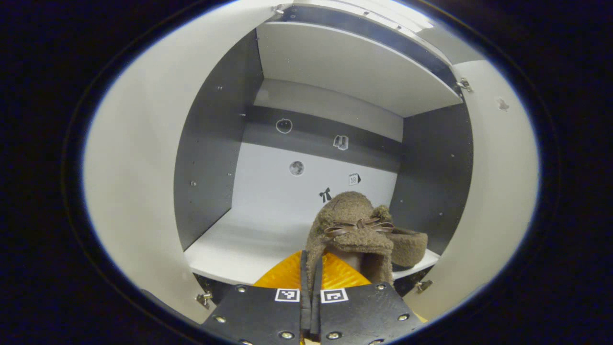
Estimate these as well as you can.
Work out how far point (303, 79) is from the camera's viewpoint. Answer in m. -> 0.356 m from the camera.
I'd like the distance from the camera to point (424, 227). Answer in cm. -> Point (424, 227) sits about 29.6 cm away.
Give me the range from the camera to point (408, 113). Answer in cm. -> The camera is 39.9 cm from point (408, 113).
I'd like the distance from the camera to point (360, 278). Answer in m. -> Somewhere near 0.078 m.
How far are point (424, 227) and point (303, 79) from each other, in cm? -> They're about 56.8 cm apart.
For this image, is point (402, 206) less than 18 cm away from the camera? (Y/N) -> N
